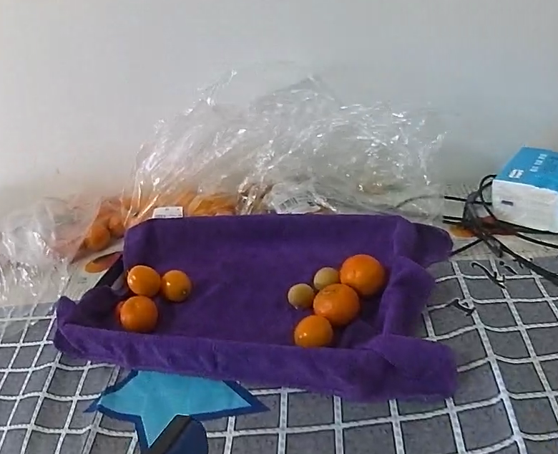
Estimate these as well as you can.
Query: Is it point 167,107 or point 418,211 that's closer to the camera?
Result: Point 418,211
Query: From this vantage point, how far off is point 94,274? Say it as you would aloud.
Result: Fifty-six centimetres
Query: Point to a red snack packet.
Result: Not in this picture
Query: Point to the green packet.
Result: Not in frame
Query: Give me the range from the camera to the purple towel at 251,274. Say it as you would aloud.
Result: Forty-eight centimetres
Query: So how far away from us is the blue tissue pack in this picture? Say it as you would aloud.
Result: Forty-five centimetres
